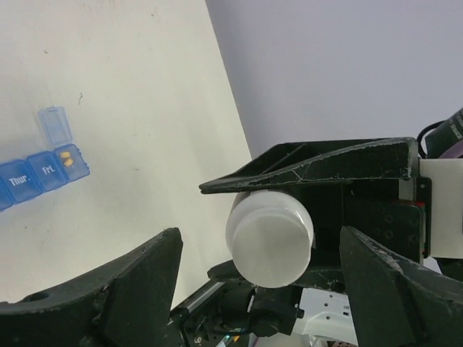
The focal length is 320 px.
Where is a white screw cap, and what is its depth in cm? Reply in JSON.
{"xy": [270, 239], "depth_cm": 15.6}
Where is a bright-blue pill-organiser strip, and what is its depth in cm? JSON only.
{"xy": [32, 174], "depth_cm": 31.0}
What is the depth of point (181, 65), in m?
0.572
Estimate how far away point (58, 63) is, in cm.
37.6
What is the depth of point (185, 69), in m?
0.579
